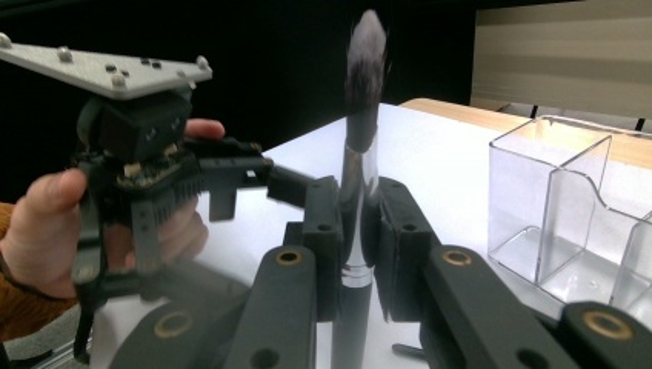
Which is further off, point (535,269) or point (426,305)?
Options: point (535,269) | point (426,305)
point (535,269)
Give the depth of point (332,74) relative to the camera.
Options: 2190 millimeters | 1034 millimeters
1034 millimeters
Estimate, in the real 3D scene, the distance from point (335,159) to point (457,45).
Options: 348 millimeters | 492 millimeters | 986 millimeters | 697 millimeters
986 millimeters
